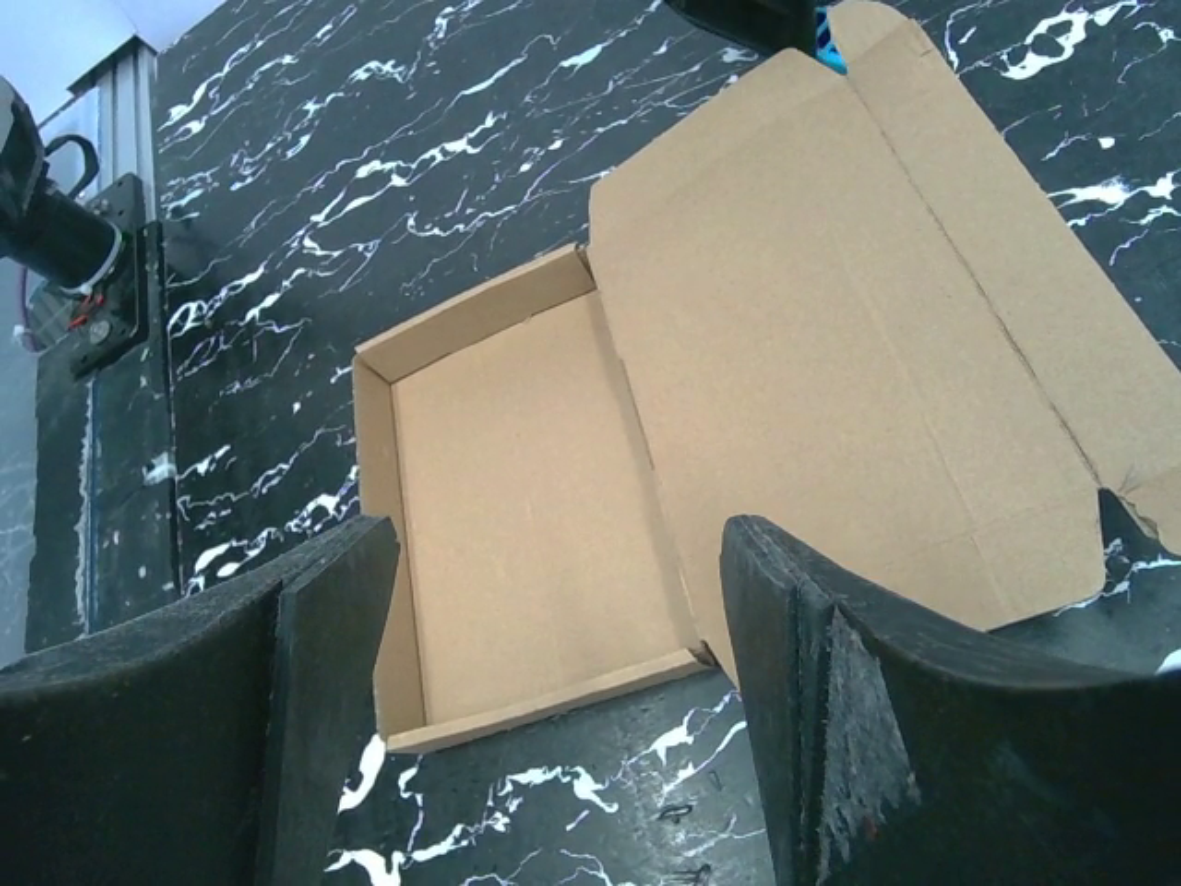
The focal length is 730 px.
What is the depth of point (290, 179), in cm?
52.7
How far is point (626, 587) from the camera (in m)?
0.307
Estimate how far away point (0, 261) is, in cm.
66.7
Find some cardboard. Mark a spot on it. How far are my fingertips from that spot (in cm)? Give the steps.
Where the fingertips would meet: at (552, 531), depth ~ 14.9 cm
Cardboard: at (831, 323), depth ~ 26.5 cm
Ahead = object depth - fingertip depth = 26.5 - 14.9 = 11.6 cm
Right of the fingertips ~ 9.6 cm
Down from the fingertips ~ -6.3 cm
Distance = sqrt(ahead**2 + right**2 + down**2) = sqrt(11.6**2 + 9.6**2 + (-6.3)**2) = 16.3 cm
